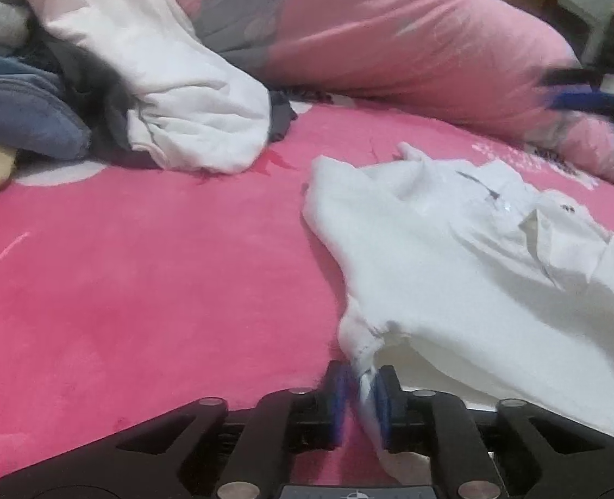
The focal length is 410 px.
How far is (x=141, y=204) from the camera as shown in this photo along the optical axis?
0.819 ft

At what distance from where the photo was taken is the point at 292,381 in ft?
0.494

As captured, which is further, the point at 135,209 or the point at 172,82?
the point at 172,82

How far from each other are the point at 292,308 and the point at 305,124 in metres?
0.336

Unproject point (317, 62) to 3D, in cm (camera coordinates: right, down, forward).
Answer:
(0.8, -25.9, 52.5)

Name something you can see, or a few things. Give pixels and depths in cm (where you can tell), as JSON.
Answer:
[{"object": "pink blanket", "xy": [112, 275], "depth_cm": 18.3}, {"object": "white polo shirt", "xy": [498, 269]}]

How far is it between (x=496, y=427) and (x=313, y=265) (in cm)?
15.9

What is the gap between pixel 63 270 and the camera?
17.8 centimetres

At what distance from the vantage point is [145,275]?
189 millimetres

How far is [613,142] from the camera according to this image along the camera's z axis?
0.758 m

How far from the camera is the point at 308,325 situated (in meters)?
0.185

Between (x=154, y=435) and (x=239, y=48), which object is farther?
(x=239, y=48)

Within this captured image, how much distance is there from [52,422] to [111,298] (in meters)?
0.071

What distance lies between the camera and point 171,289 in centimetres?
18.4

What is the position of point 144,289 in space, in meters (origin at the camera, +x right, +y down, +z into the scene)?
(-0.076, 0.018, 0.180)

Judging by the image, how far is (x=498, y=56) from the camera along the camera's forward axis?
0.541m

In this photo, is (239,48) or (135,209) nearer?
(135,209)

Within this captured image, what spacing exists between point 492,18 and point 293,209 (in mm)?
494
